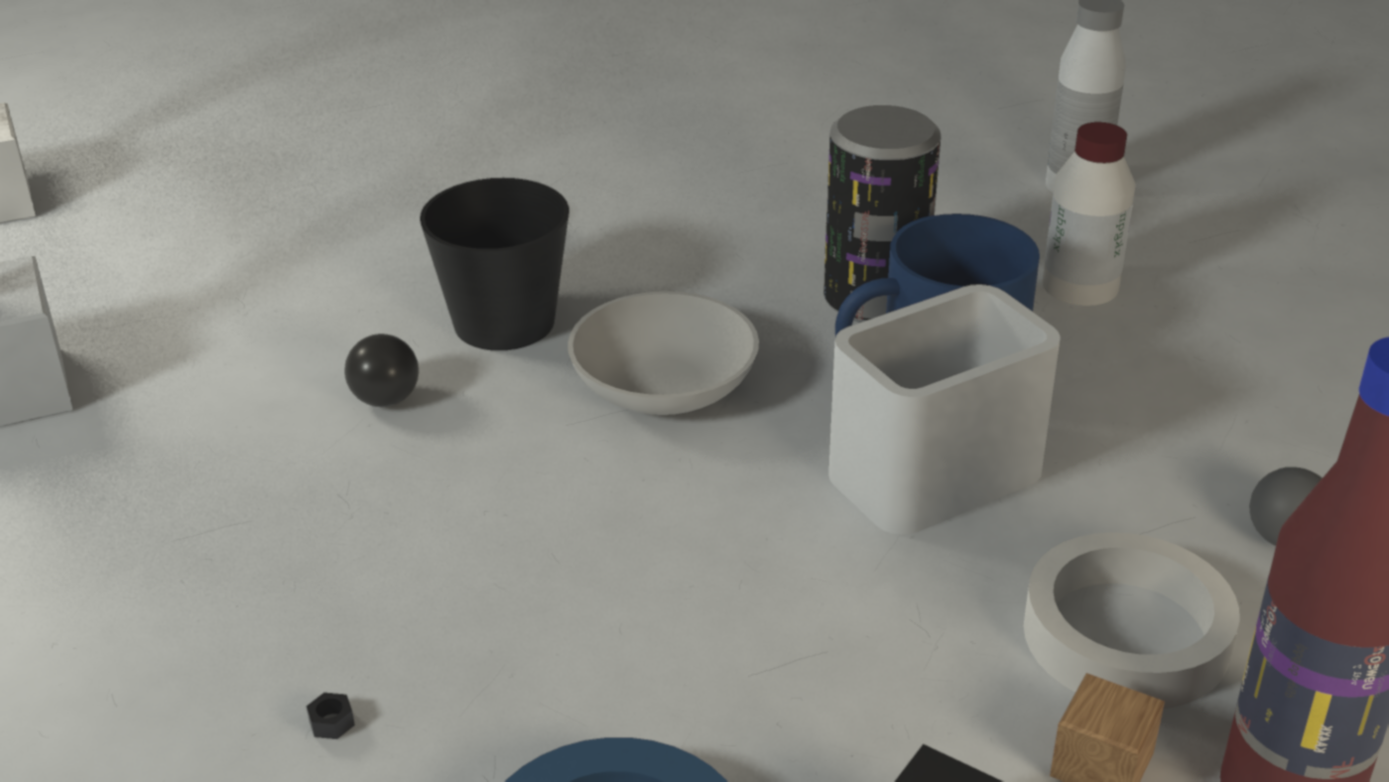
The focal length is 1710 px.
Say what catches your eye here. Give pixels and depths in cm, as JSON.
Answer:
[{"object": "bowl", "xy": [663, 351], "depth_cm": 103.6}, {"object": "bottle", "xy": [1089, 218], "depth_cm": 104.5}]

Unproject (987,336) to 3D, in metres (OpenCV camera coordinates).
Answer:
(0.162, -0.030, 0.942)

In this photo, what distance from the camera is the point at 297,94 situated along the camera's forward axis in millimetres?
1340

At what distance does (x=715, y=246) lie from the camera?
1.15m

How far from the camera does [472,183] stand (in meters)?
1.06

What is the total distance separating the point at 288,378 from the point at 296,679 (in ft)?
0.84

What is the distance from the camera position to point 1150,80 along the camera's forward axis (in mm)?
1347

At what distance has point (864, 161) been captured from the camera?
1.00 meters

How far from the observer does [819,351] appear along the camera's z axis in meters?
1.04

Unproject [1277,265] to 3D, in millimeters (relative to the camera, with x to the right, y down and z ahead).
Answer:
(382, -82, 1118)

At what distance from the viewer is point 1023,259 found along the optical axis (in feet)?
3.28

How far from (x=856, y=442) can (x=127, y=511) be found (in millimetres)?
394

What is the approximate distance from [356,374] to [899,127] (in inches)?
13.79

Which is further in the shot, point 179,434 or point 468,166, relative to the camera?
point 468,166

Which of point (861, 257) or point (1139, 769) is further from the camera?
point (861, 257)

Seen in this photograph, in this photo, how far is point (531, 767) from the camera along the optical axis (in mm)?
740

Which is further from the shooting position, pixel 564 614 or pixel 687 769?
pixel 564 614

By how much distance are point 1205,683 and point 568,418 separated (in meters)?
0.39
